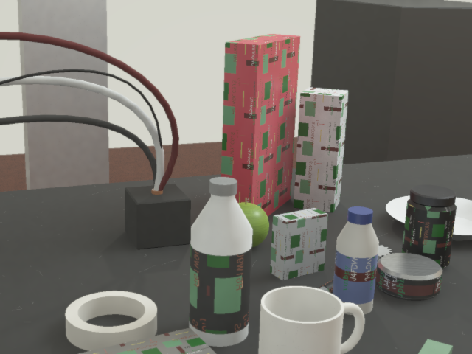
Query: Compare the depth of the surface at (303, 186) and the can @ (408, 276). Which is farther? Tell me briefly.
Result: The surface at (303, 186) is farther.
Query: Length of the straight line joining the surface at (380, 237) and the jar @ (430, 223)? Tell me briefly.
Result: About 15.8 cm apart.
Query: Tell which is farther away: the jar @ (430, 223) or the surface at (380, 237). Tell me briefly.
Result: The surface at (380, 237) is further away.
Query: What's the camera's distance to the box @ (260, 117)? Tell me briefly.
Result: Maybe 112.0 cm.
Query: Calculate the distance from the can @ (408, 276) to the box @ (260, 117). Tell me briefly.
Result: Approximately 35.1 cm.
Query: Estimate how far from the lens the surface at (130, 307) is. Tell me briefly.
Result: Approximately 85.4 cm.
